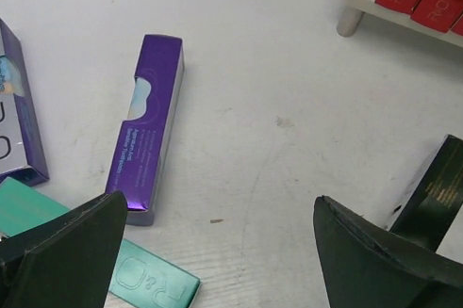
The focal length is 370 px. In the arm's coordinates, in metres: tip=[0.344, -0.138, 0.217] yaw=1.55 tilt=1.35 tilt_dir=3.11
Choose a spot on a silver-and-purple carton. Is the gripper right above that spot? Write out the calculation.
Silver-and-purple carton: at (1, 123)
Where the gripper would land: (217, 281)
Error right in the picture ~ -0.203 m
Error up in the picture ~ 0.126 m
Picture right, in the arm's axes = (cos(yaw), sin(yaw)) = (cos(1.55), sin(1.55)) = (0.021, 1.000)
Picture up, in the arm's axes = (-sin(yaw), cos(yaw)) = (-1.000, 0.021)
Move = error right * picture right + error up * picture up = -0.203 * (0.021, 1.000) + 0.126 * (-1.000, 0.021) = (-0.130, -0.200) m
Target = tip + move = (0.344, -0.138) + (-0.130, -0.200) = (0.214, -0.338) m
Distance to move = sqrt((-0.130)**2 + (-0.200)**2) = 0.239 m
Lined up (within 0.02 m)? 0.239 >= 0.02, so no
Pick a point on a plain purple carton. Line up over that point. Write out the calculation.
Plain purple carton: at (141, 147)
Where the gripper would land: (217, 281)
Error right in the picture ~ -0.070 m
Error up in the picture ~ 0.104 m
Picture right, in the arm's axes = (cos(yaw), sin(yaw)) = (cos(1.55), sin(1.55)) = (0.021, 1.000)
Picture up, in the arm's axes = (-sin(yaw), cos(yaw)) = (-1.000, 0.021)
Move = error right * picture right + error up * picture up = -0.070 * (0.021, 1.000) + 0.104 * (-1.000, 0.021) = (-0.105, -0.068) m
Target = tip + move = (0.344, -0.138) + (-0.105, -0.068) = (0.239, -0.206) m
Distance to move = sqrt((-0.105)**2 + (-0.068)**2) = 0.125 m
Already lined up (within 0.02 m)? 0.125 >= 0.02, so no
